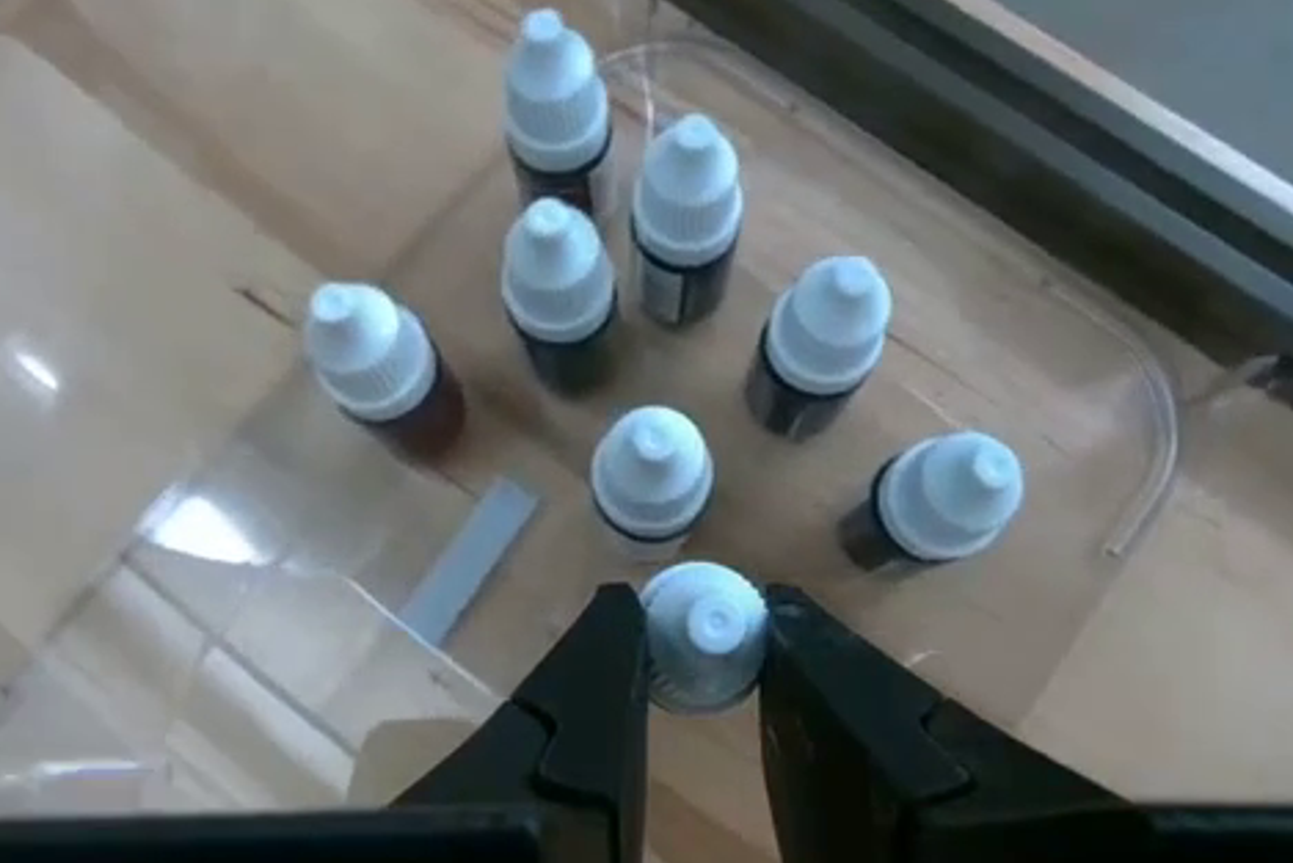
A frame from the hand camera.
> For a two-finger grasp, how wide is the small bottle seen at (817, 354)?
About 0.7 in across.
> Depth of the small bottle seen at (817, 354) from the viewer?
Estimated at 5.4 in.
